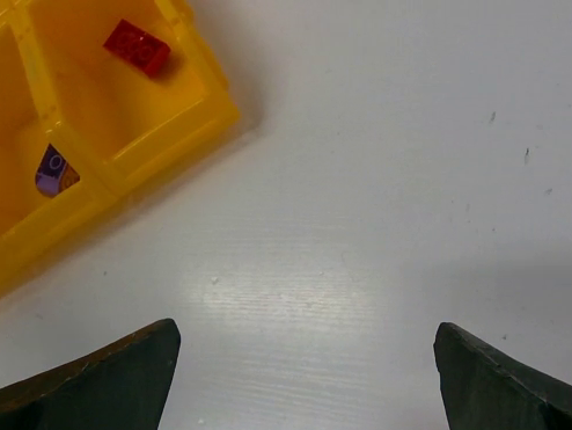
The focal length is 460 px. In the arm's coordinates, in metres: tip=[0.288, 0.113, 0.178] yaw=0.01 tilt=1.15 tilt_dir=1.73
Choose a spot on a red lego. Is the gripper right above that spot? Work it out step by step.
Red lego: pixel (138, 46)
Going straight down, the gripper lands at: (397, 361)
Offset right in the image ≈ -0.207 m
Offset up in the image ≈ 0.273 m
Image right, in the arm's axes = (cos(yaw), sin(yaw)) = (cos(0.01), sin(0.01)) = (1.000, 0.010)
Image up, in the arm's axes = (-sin(yaw), cos(yaw)) = (-0.010, 1.000)
Move = offset right · image right + offset up · image up = -0.207 · (1.000, 0.010) + 0.273 · (-0.010, 1.000) = (-0.210, 0.271) m
New position = tip + move = (0.288, 0.113) + (-0.210, 0.271) = (0.078, 0.384) m
Distance to move = √((-0.210)² + 0.271²) = 0.343 m
Lined up (within 0.02 m)? 0.343 ≥ 0.02, so no
